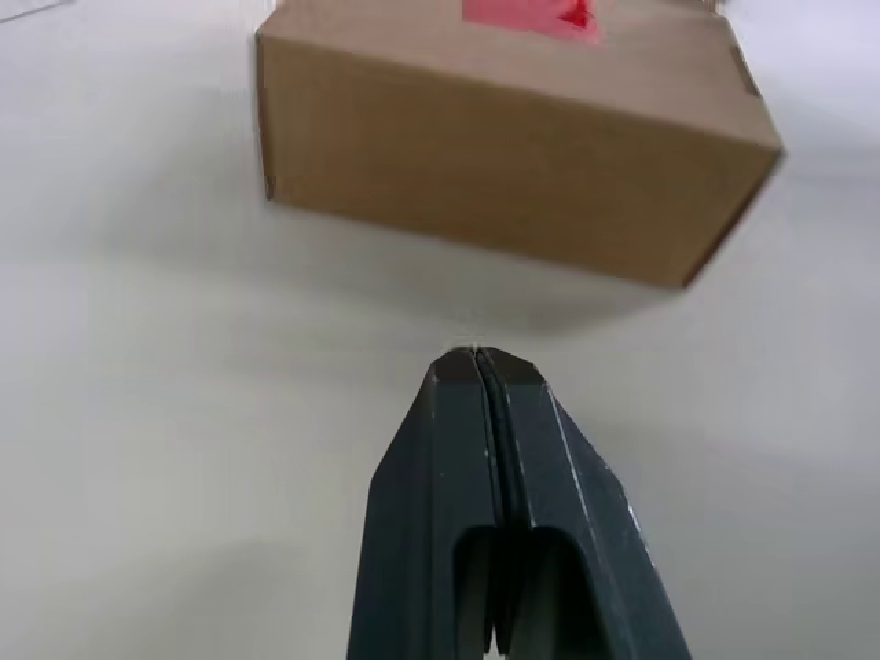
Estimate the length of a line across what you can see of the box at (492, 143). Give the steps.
Physical size ≈ 14.5 cm
Edges: (263, 143), (780, 143)
Size in pixels = 780 − 263 = 517 px
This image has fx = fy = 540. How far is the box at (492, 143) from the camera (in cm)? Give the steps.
Distance from the camera = focal length × physical size / size in pixels = 540 × 14.5 / 517 = 15.1 cm
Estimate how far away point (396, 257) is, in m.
0.172
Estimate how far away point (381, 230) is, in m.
0.179
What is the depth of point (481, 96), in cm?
14.1
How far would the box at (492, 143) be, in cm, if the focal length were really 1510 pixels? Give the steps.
Distance from the camera = focal length × physical size / size in pixels = 1510 × 14.5 / 517 = 42.4 cm
